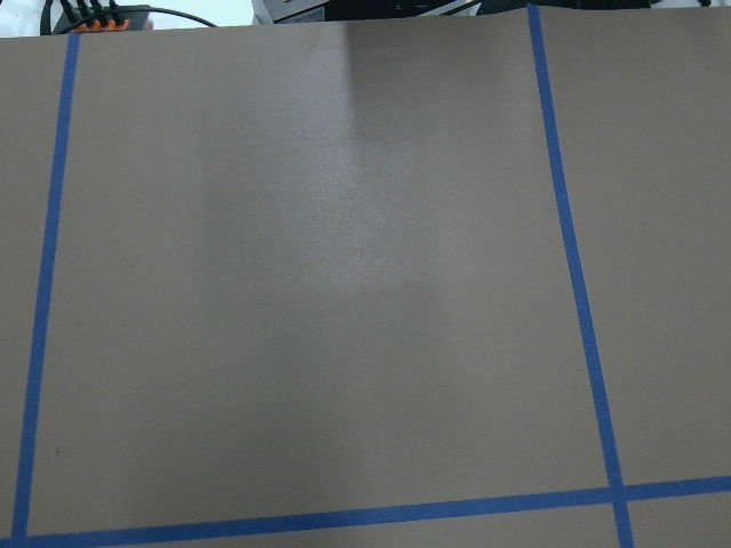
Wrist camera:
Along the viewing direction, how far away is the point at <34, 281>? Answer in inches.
Around 15.5 in
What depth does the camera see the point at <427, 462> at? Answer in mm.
Around 365 mm
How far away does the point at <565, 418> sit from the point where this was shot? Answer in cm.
Around 37.5 cm
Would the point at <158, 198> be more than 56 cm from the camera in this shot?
No
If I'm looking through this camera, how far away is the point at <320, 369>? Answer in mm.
Around 381 mm
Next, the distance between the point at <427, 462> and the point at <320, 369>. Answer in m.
Around 0.099 m
